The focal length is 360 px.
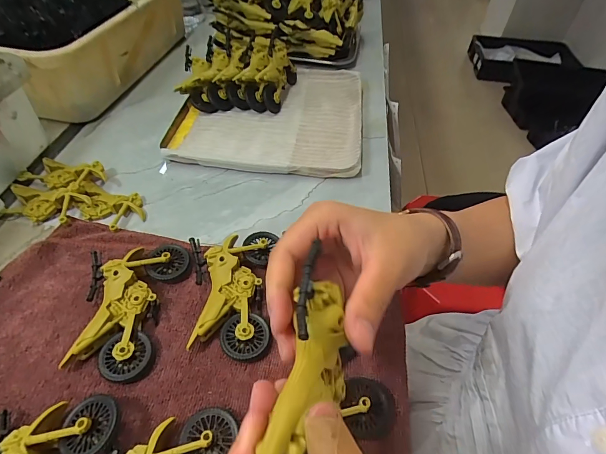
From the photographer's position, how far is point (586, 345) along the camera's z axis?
182 mm

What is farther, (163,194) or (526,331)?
(163,194)

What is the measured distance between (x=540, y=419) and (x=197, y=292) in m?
0.25

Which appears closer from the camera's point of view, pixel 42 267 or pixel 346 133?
pixel 42 267

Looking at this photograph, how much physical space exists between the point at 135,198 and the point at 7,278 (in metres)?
0.13

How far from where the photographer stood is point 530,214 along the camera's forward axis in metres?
0.30

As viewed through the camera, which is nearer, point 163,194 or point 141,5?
point 163,194

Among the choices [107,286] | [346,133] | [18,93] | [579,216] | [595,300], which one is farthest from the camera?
[346,133]

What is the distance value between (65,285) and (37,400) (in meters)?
0.09

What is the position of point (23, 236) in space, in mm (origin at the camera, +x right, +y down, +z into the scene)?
(-269, 9, 347)

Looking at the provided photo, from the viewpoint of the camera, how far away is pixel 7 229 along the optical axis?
35.2 cm

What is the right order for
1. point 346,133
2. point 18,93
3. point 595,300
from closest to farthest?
point 595,300, point 18,93, point 346,133

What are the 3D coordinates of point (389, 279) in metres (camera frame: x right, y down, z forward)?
(0.045, 0.027, 0.187)

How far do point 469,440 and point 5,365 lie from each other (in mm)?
355

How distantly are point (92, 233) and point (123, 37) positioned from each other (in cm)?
29.6

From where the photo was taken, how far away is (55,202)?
14.10 inches

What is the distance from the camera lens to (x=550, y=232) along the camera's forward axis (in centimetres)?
23.8

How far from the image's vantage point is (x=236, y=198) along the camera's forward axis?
399 millimetres

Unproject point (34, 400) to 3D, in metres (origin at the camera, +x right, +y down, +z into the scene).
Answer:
(-0.184, 0.119, 0.247)

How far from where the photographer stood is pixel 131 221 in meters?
0.37

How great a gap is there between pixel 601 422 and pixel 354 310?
123 mm

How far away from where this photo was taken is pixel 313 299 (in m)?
0.17

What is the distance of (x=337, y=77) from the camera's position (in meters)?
0.56
